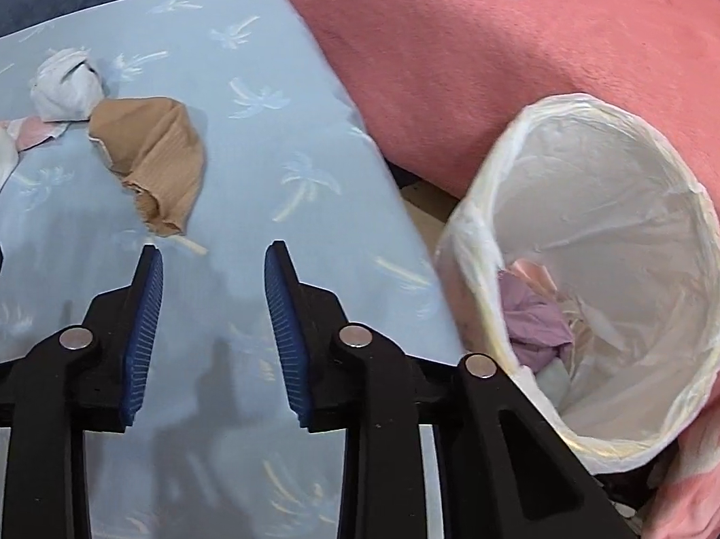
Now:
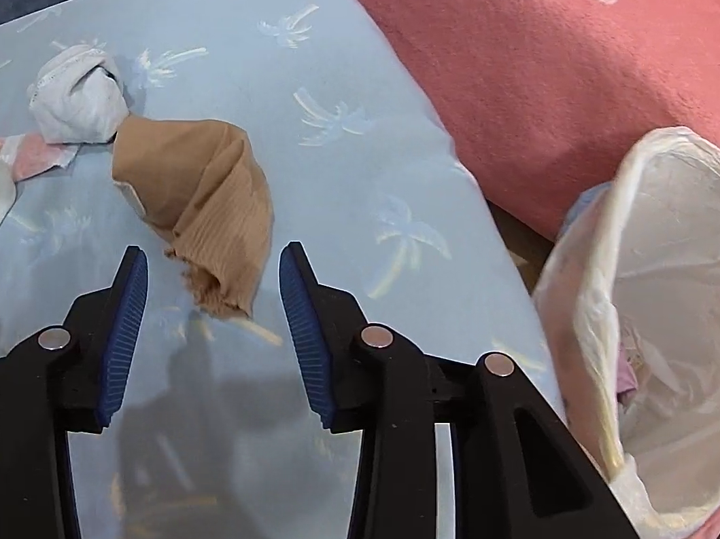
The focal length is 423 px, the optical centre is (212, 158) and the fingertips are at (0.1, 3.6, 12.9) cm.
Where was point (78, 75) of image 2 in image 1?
[67, 68]
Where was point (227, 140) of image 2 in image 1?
[168, 108]
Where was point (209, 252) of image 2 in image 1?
[152, 184]
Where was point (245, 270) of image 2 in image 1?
[180, 199]
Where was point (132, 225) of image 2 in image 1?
[103, 175]
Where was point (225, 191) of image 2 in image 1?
[165, 142]
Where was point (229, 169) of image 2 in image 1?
[168, 127]
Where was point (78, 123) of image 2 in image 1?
[67, 104]
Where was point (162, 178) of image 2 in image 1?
[122, 136]
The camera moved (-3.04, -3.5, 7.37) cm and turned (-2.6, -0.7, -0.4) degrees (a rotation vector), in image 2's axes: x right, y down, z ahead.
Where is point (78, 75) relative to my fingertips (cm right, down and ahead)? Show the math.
Match in image 1: (67, 68)
Lens distortion: too large to triangulate
Estimated depth ~ 22.3 cm
Right of the camera ~ -7.5 cm
Down from the camera ~ -4.6 cm
From the fingertips = (right, down, depth) - fingertips = (-7.5, -4.6, 22.3) - (0.1, 3.6, 12.9) = (-7.6, -8.2, 9.4) cm
Between the fingers? no
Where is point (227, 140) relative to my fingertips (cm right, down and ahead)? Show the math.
Match in image 1: (168, 108)
Lens distortion: small
Corrected for the turn = (168, 108) rotated by (2.6, 0.7, 0.4) degrees = (173, 88)
Parallax in x = 173 - 227 = -54 px
Pixels from centre = 173 - 212 = -39 px
Depth = (focal length * move right - pixels from centre * move ahead) / parallax = (423 * (-3.04) - (-39) * 7.37) / (-54) = (-1285.92 - (-287.43)) / (-54) = -998.49 / (-54) = 18.5 cm
Right of the camera = (x - centre x) * depth / focal length = (227 - 212) * 18.5 / 423 = 0.7 cm
Down from the camera = (y - centre y) * depth / focal length = (140 - 158) * 18.5 / 423 = -0.8 cm
From the fingertips = (right, down, depth) - fingertips = (0.7, -0.8, 18.5) - (0.1, 3.6, 12.9) = (0.6, -4.4, 5.6) cm
Between the fingers? no
